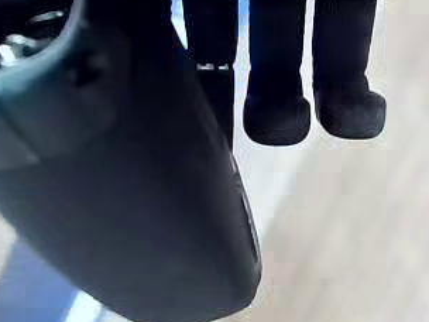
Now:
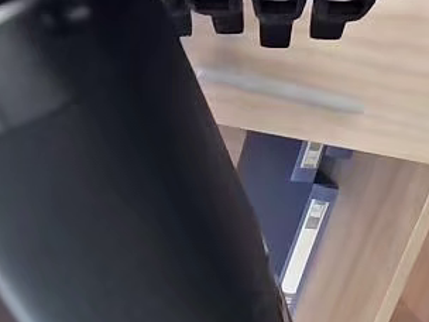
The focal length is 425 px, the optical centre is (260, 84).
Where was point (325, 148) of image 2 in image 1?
hidden
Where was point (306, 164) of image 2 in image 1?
hidden
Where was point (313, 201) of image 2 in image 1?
hidden
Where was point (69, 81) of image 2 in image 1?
on the gripper
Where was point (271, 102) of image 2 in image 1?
out of view
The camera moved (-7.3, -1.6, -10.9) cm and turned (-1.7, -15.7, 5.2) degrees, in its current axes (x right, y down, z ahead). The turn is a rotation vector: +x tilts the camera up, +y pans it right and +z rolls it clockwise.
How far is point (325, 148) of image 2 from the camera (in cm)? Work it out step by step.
Match in image 1: hidden, so can't triangulate
Estimated depth ≈ 48.6 cm
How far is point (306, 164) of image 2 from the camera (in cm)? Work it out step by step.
Match in image 1: hidden, so can't triangulate
Estimated depth ≈ 49.2 cm
